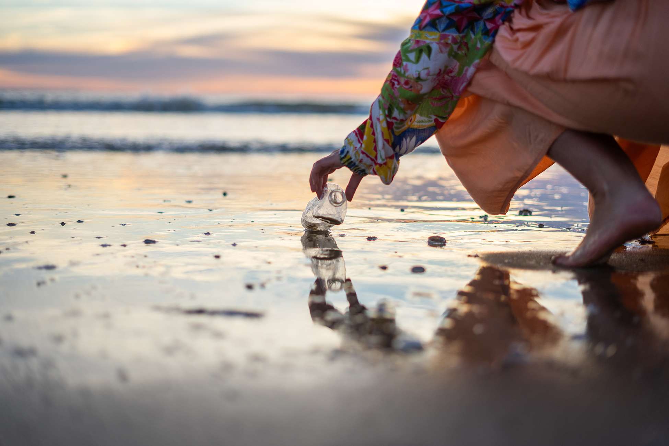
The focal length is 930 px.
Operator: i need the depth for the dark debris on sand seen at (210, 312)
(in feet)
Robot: Approximately 4.4 feet.
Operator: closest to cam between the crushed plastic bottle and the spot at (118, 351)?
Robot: The spot at (118, 351).
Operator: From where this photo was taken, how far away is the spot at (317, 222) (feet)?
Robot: 6.7 feet.
